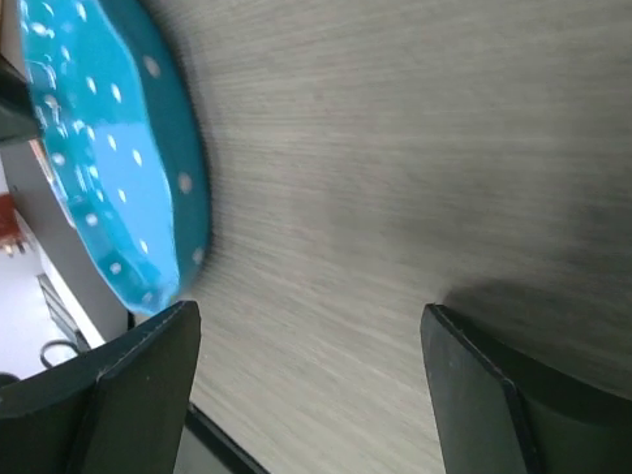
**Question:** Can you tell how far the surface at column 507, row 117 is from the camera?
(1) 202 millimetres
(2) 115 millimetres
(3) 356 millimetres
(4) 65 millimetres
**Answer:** (2)

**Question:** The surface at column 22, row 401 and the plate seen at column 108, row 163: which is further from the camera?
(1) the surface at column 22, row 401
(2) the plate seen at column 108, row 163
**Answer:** (2)

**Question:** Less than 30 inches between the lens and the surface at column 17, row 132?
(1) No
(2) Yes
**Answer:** (2)

